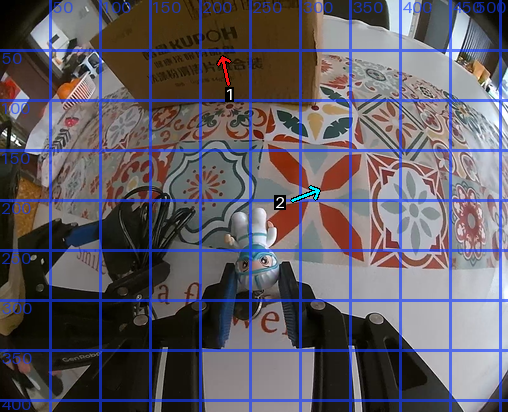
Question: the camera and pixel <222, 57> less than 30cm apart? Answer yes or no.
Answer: Yes

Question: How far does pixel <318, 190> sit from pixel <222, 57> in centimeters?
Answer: 14.2

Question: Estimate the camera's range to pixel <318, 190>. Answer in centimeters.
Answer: 14.3

